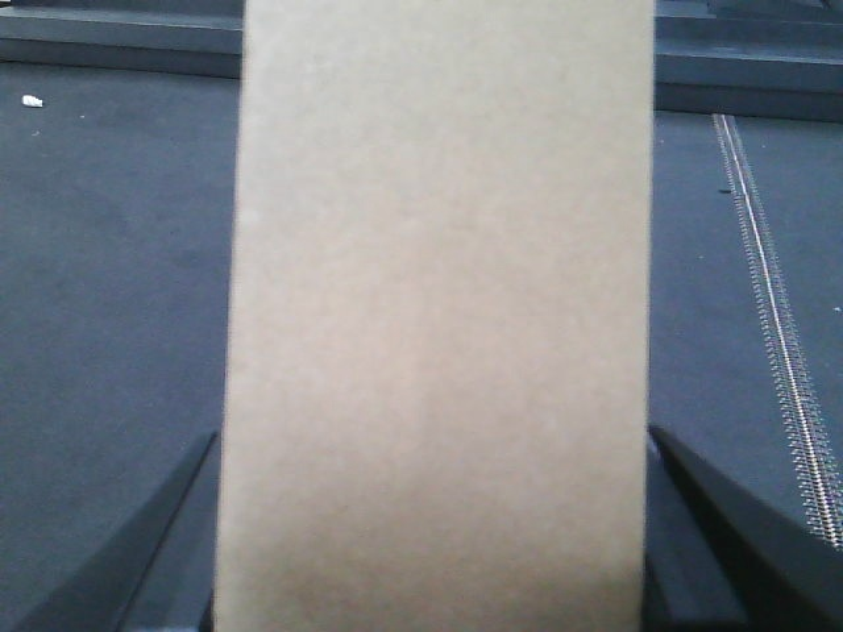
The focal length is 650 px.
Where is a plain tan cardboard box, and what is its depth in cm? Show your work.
Pixel: (435, 468)
Edge pixels: (232, 311), (645, 320)
Span in pixels = √((645 − 232)² + (320 − 311)²) = 413 px
Real span ≈ 5.1 cm
Distance from the camera = focal length × real span ÷ span in pixels = 650 × 5.1 ÷ 413 = 8.0 cm
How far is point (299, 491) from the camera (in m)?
0.079
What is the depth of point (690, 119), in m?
0.910
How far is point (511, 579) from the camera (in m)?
0.079
